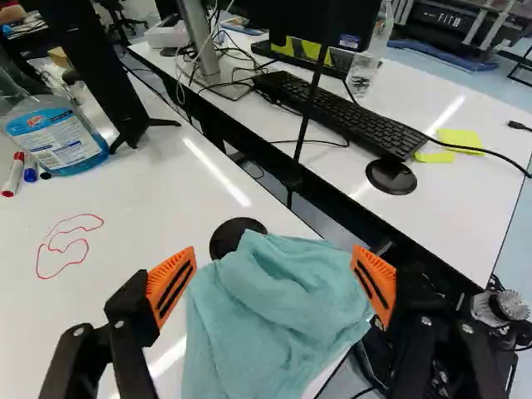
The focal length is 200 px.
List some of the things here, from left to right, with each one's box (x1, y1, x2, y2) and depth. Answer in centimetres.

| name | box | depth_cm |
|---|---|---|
| black monitor stand | [38, 0, 180, 154] | 22.8 |
| teal cloth | [182, 230, 372, 399] | 21.5 |
| black monitor | [204, 0, 381, 52] | 32.8 |
| black keyboard | [253, 71, 428, 160] | 38.7 |
| yellow sticky note | [270, 36, 294, 57] | 48.3 |
| black monitor stand | [270, 0, 339, 209] | 38.2 |
| yellow sticky note | [301, 40, 332, 66] | 44.6 |
| clear plastic bottle | [346, 0, 394, 98] | 46.5 |
| yellow sticky note | [414, 151, 455, 163] | 39.3 |
| yellow sticky note | [437, 129, 485, 155] | 42.7 |

